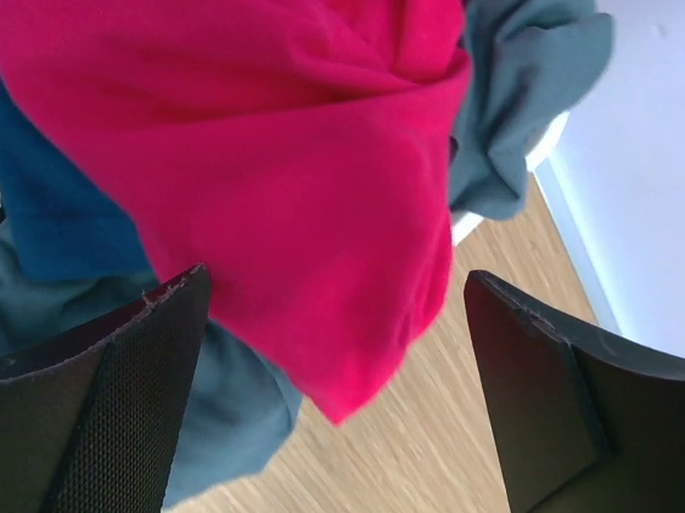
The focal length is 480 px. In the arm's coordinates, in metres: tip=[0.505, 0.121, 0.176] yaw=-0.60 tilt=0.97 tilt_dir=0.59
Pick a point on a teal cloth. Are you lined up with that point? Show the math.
Teal cloth: pixel (538, 39)
Spot straight below the gripper: (323, 278)
Gap right in the picture: about 0.115 m
Gap up in the picture: about 0.105 m
Picture right, in the arm's axes = (cos(yaw), sin(yaw)) = (cos(-0.60), sin(-0.60)) = (0.825, -0.565)
Picture up, in the arm's axes = (-sin(yaw), cos(yaw)) = (0.565, 0.825)
Move = gap right * picture right + gap up * picture up = 0.115 * (0.825, -0.565) + 0.105 * (0.565, 0.825) = (0.154, 0.022) m
New position = tip + move = (0.505, 0.121) + (0.154, 0.022) = (0.659, 0.143) m
Length of the move = sqrt(0.154^2 + 0.022^2) = 0.156 m
Lined up (within 0.02 m)? 0.156 >= 0.02, so no
